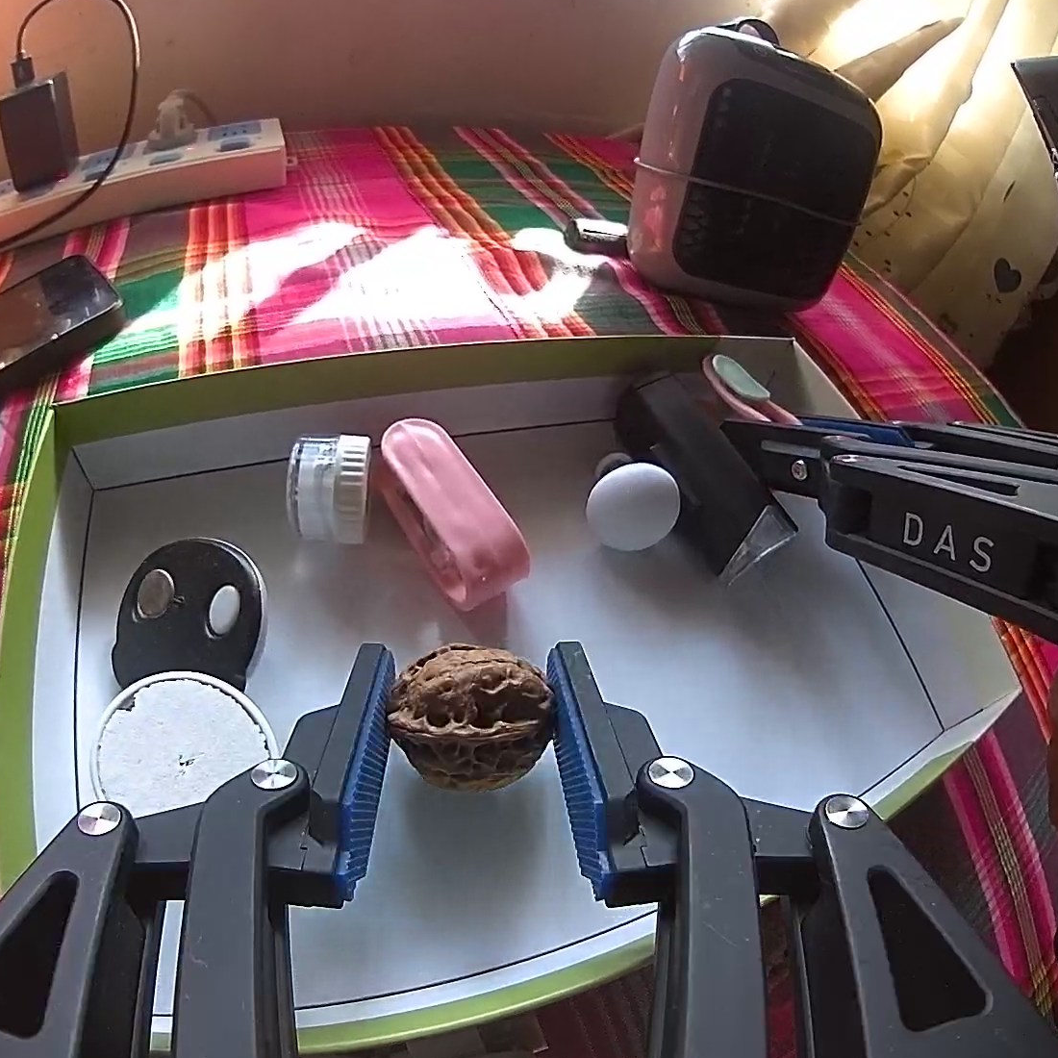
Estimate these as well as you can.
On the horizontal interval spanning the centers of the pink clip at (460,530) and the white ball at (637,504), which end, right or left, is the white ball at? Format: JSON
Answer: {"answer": "right"}
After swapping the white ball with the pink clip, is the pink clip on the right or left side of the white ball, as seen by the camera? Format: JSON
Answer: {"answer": "right"}
